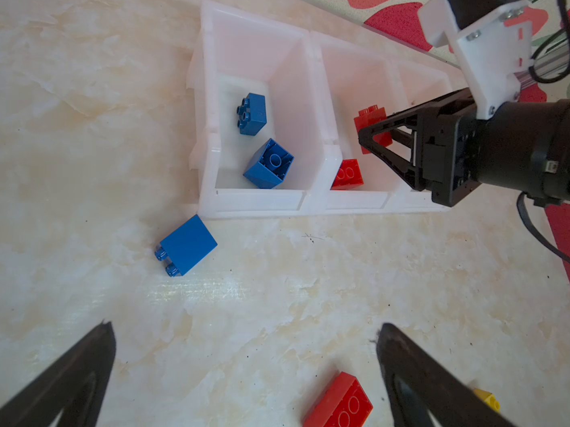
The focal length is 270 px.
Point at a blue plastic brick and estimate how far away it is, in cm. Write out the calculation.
Location: (187, 245)
Edge pixels: (173, 232), (197, 263)
Size in the image = √((197 - 173)² + (263 - 232)²) = 39 px
Physical size ≈ 3.2 cm
Distance = focal length × physical size / size in the image = 270 × 3.2 / 39 = 22.2 cm
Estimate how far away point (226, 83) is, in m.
0.328
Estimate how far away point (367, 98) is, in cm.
35.8
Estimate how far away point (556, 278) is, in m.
0.500
